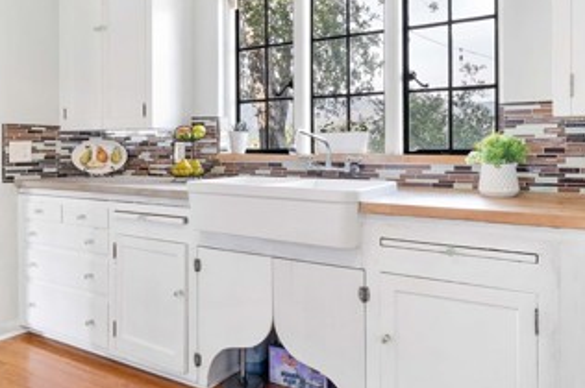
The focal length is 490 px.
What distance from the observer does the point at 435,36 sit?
2395mm

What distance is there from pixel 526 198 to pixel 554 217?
0.47m

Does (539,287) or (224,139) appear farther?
(224,139)

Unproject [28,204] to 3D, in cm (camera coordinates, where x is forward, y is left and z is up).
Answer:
(314, 159, -4)

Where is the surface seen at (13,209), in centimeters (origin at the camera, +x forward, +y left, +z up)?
(322, 172, -8)

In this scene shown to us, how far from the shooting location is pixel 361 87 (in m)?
2.63

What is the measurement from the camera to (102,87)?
123 inches

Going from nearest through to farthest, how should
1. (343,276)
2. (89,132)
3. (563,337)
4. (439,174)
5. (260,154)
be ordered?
1. (563,337)
2. (343,276)
3. (439,174)
4. (260,154)
5. (89,132)

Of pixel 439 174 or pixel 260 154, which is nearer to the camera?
pixel 439 174

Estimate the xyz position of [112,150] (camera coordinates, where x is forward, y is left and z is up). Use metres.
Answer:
(3.45, 1.22, 0.32)

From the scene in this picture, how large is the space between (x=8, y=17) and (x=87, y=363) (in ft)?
6.91

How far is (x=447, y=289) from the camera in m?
1.68

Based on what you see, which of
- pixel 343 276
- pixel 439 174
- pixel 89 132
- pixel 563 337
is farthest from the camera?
pixel 89 132

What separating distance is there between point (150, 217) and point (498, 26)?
6.25 feet

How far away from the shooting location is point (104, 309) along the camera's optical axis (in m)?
2.74

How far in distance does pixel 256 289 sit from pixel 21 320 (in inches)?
74.8

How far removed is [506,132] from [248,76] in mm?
1615

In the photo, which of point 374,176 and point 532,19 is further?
point 374,176

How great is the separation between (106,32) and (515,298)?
273 cm

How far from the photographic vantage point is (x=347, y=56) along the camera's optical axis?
2665 millimetres

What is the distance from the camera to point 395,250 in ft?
5.87

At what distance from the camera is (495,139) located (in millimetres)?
1916

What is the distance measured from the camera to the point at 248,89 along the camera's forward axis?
3.08m
